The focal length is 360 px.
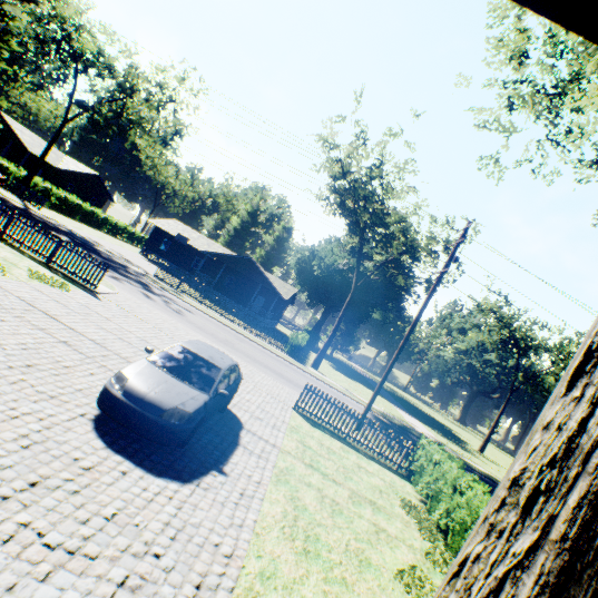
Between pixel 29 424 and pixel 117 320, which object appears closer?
pixel 29 424

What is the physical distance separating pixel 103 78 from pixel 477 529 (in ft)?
161

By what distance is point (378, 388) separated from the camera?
680 inches

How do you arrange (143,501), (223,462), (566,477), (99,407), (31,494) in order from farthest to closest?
(223,462)
(99,407)
(143,501)
(31,494)
(566,477)

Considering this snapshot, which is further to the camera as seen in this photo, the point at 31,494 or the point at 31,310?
the point at 31,310

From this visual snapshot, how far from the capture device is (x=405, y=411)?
1633 inches

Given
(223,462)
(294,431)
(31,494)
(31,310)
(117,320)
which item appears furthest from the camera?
(117,320)

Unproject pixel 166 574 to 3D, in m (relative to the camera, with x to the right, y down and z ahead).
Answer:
(-1.63, 3.42, 4.53)

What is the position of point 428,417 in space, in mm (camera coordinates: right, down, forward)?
(19363, 17689, 52125)

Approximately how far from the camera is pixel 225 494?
22.2 feet

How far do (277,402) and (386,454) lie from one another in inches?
202

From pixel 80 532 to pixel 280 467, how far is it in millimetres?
5337

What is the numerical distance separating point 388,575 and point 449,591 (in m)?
6.94

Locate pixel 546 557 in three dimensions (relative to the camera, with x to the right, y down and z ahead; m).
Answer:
(0.97, 1.02, 1.34)

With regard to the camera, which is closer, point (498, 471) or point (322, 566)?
point (322, 566)

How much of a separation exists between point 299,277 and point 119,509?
2215 inches

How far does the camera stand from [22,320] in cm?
947

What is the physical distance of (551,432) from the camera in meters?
1.56

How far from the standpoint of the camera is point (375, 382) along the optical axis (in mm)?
62233

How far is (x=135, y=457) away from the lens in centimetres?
646

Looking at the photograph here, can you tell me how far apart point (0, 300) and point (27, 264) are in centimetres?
562

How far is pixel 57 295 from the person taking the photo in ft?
42.3

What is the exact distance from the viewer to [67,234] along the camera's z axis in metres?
28.9
